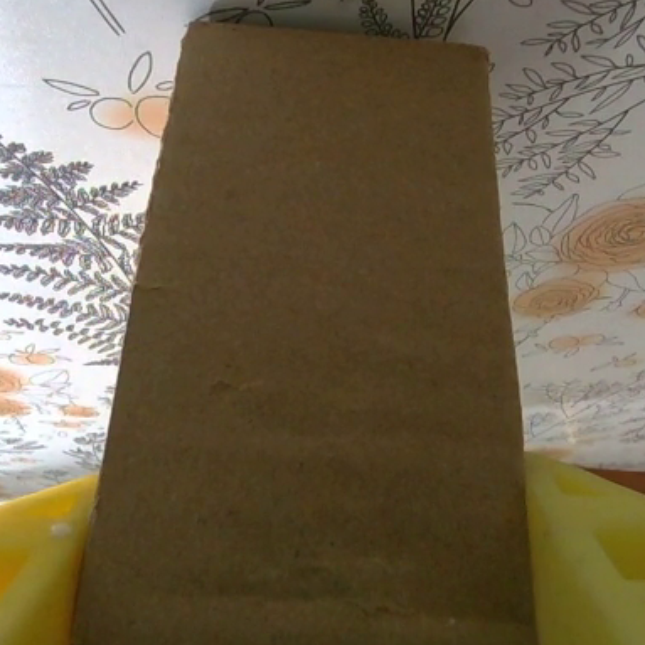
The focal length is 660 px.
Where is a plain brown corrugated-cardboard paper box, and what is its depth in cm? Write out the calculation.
Position in the image: (310, 482)
Endpoints: (125, 342), (511, 342)
Apparent size = 511 − 125 = 386 px
Physical size ≈ 5.0 cm
Distance from the camera = focal length × physical size / apparent size = 660 × 5.0 / 386 = 8.5 cm
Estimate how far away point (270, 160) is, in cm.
9.5
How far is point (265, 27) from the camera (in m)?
0.105
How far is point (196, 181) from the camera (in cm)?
9.3
